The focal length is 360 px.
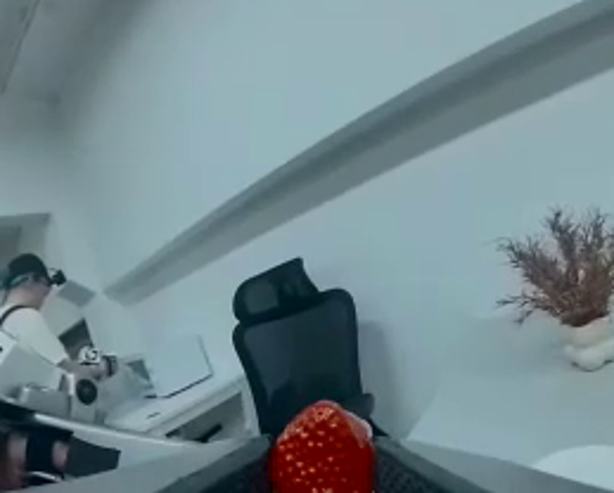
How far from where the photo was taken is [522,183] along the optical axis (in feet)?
3.10

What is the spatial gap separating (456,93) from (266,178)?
72.3 centimetres

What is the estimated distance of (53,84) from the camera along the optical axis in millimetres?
2319

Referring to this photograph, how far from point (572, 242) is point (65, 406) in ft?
2.08

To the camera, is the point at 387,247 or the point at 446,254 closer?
the point at 446,254

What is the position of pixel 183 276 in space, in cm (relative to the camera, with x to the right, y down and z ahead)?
(-66.6, 15.6, 187.8)

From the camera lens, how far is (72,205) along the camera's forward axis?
2292mm

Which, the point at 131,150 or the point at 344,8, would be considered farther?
the point at 131,150

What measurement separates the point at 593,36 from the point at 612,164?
0.38 metres

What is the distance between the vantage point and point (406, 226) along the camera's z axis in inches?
45.98

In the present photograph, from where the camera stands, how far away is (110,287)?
7.056 ft

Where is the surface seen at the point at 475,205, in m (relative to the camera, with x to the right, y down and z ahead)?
(0.516, -0.132, 1.033)

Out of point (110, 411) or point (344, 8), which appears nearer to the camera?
point (344, 8)

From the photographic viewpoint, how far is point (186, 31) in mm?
1487

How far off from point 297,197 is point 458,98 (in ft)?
2.26

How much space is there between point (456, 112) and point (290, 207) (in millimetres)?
711

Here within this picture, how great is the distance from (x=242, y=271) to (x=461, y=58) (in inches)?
47.47

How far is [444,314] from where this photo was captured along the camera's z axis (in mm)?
1118

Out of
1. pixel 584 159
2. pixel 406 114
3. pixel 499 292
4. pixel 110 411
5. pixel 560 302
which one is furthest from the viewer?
pixel 110 411

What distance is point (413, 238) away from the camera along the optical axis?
1.16 meters

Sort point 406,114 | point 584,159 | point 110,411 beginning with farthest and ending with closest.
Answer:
1. point 110,411
2. point 406,114
3. point 584,159

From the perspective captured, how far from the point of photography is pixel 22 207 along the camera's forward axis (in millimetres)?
2050

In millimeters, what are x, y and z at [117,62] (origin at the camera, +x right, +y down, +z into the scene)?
(-1097, -1068, 1841)
